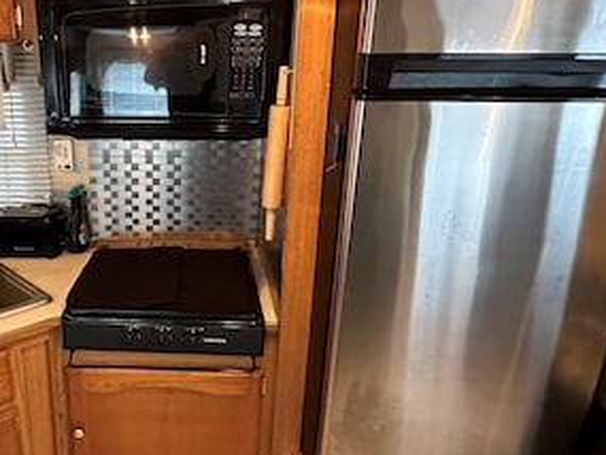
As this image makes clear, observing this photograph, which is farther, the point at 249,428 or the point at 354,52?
the point at 249,428

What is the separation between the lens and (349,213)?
124cm

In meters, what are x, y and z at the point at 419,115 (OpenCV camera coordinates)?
(0.22, -0.23, 1.20)

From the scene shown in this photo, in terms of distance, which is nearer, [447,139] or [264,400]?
[447,139]

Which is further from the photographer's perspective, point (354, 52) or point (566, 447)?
point (566, 447)

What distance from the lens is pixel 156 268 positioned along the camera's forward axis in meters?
1.71

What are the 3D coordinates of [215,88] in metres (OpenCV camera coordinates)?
(-0.26, -0.39, 1.48)

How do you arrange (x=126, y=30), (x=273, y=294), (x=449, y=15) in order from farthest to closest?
1. (x=273, y=294)
2. (x=126, y=30)
3. (x=449, y=15)

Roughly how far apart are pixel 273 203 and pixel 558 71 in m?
0.68

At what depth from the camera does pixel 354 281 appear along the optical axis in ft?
4.20

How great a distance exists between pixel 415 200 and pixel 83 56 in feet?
3.15

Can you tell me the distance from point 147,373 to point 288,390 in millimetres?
411

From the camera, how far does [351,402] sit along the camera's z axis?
138 centimetres

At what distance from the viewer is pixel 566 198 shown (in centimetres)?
131

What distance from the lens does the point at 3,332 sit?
4.16ft

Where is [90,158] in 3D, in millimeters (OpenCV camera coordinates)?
(-802, -259, 1841)

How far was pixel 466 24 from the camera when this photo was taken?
1174mm

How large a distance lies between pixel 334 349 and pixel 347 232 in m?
0.30

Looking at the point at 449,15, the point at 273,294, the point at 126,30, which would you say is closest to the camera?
the point at 449,15

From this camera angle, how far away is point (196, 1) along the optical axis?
1.41 meters

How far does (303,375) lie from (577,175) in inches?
32.4

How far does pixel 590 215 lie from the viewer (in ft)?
4.39

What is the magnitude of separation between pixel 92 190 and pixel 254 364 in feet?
2.96
